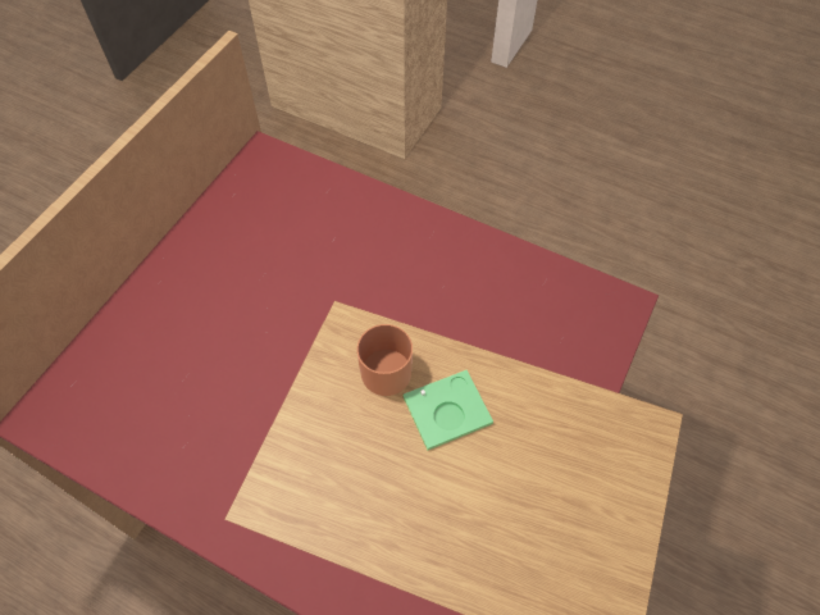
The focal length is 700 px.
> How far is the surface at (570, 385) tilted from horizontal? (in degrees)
0°
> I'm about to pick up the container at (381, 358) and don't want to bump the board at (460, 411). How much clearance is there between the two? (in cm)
1.0cm
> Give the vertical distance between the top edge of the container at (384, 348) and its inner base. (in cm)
8.4cm
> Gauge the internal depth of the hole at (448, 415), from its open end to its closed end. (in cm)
1.0cm
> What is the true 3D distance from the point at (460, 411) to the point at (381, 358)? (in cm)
16.8cm
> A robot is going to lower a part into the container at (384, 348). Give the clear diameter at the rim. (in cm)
8.7cm
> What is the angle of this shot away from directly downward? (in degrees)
31°
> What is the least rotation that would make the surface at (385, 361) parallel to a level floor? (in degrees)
0°
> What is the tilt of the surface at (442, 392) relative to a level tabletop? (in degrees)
0°
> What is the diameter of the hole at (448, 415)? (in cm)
5.2cm
